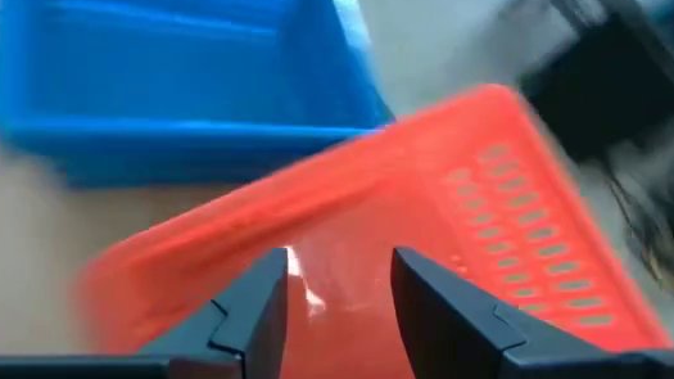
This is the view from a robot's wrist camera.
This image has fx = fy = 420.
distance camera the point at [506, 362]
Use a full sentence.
The camera sees the point at [506, 362] at a depth of 0.06 m.

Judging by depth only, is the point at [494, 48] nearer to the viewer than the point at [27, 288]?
no

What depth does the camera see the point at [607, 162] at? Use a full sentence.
The estimated depth of the point at [607, 162] from the camera is 2.10 m.

